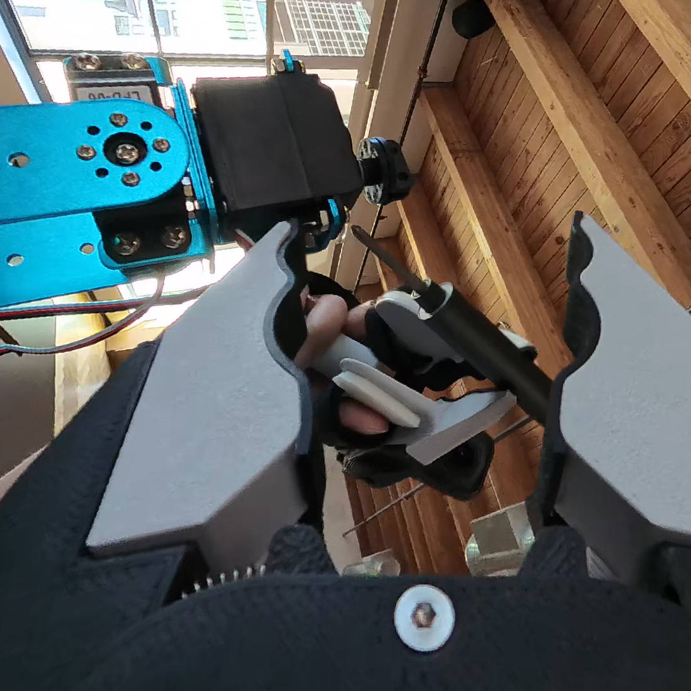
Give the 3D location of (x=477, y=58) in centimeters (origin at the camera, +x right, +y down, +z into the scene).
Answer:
(103.5, -228.0, 362.0)

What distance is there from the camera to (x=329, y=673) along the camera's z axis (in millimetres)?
53

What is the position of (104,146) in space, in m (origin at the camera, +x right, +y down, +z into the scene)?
(-0.052, -0.045, 0.119)

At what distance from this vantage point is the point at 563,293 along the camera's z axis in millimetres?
3206

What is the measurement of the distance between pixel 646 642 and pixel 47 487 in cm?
7.3

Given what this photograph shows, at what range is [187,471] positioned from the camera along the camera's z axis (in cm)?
7.7

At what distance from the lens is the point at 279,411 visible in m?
0.082

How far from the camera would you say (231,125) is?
5.60 inches

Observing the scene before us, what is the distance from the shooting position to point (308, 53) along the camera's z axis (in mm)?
3899

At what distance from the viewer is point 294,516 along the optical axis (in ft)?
0.266

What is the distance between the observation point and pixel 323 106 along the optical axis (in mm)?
148

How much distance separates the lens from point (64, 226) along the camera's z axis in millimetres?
167

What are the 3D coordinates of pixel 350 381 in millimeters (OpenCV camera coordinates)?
(5, 13, 223)
